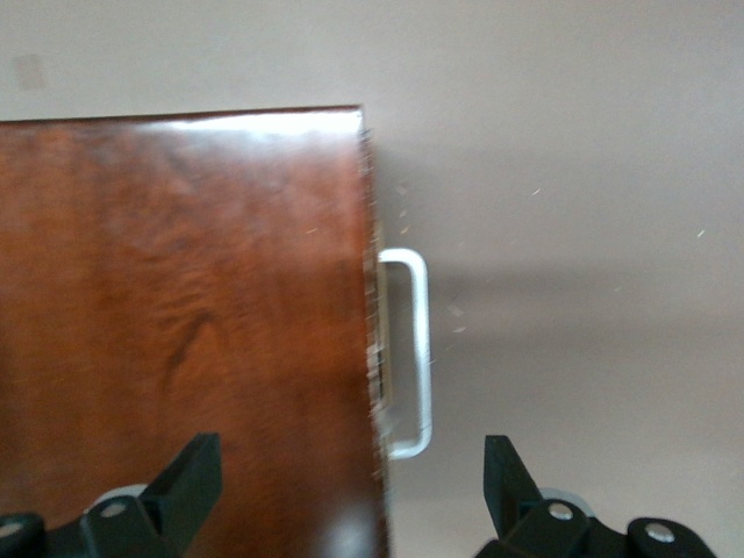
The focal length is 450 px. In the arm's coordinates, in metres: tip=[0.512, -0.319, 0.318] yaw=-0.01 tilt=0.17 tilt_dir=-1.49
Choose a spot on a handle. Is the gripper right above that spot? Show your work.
Handle: pixel (422, 350)
Going straight down, the gripper lands at: (355, 338)
Offset right in the picture ≈ 0.067 m
Offset up in the picture ≈ -0.096 m
Picture right, in the arm's axes = (cos(yaw), sin(yaw)) = (cos(-0.01), sin(-0.01)) = (1.000, -0.010)
Picture up, in the arm's axes = (-sin(yaw), cos(yaw)) = (0.010, 1.000)
Move = offset right * picture right + offset up * picture up = 0.067 * (1.000, -0.010) + (-0.096) * (0.010, 1.000) = (0.066, -0.097) m
Goal = tip + move = (0.512, -0.319) + (0.066, -0.097) = (0.578, -0.416) m
Length of the move = sqrt(0.066^2 + (-0.097)^2) = 0.117 m
Lined up (within 0.02 m)? 0.117 >= 0.02, so no
